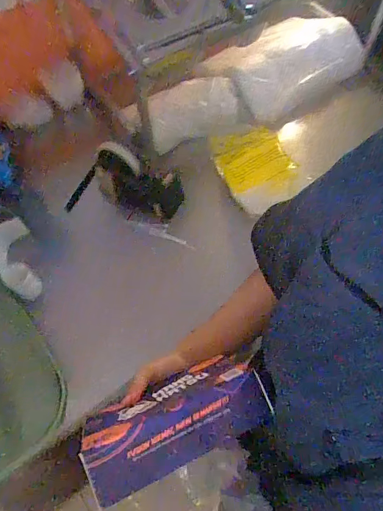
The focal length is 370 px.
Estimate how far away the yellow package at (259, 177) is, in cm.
70.0
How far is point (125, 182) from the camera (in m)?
0.61
